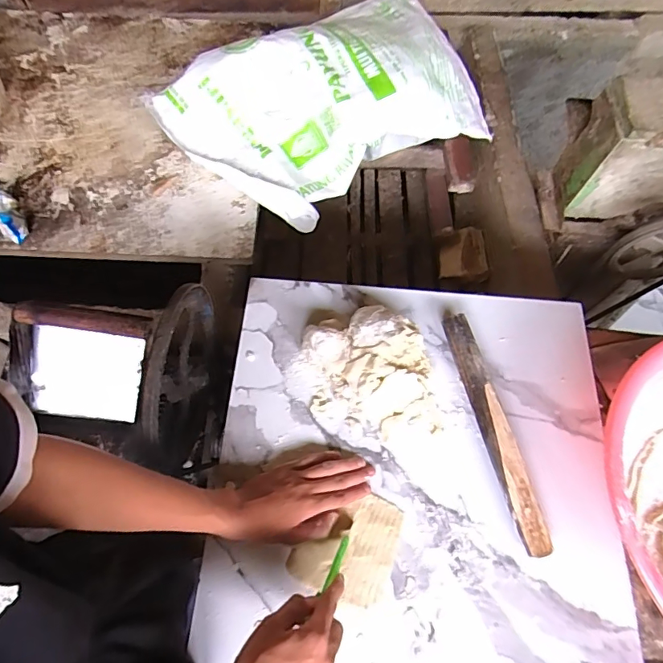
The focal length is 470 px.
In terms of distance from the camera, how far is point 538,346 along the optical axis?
0.676 metres

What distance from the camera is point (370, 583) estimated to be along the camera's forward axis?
0.548m

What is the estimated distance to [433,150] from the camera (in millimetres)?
1108

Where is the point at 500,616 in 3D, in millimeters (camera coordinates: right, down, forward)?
(187, 317, 541)

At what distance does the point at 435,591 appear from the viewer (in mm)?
548

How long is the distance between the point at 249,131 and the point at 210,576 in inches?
32.08

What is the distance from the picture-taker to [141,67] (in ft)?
3.661

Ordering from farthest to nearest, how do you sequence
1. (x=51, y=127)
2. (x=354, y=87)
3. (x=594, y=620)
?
(x=51, y=127) > (x=354, y=87) > (x=594, y=620)

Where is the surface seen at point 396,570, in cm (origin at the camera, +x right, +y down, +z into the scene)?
(7.4, 27.4, 55.4)

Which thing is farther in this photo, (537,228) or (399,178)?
(399,178)

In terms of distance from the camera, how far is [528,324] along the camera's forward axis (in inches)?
27.18

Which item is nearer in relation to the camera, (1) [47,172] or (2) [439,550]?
(2) [439,550]

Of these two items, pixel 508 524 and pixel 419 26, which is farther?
pixel 419 26

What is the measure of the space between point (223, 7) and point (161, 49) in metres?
0.230

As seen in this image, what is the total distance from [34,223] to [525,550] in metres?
1.035

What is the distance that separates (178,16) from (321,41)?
0.553m

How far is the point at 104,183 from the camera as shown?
38.86 inches

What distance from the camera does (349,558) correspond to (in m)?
0.556

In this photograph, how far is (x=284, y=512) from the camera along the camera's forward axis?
53.7 centimetres

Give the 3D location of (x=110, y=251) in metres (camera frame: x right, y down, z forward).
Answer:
(-0.445, -0.160, 0.931)

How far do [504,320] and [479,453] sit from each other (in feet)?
0.647

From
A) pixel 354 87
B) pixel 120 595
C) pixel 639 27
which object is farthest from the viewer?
pixel 639 27

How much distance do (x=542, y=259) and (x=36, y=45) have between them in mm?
1269
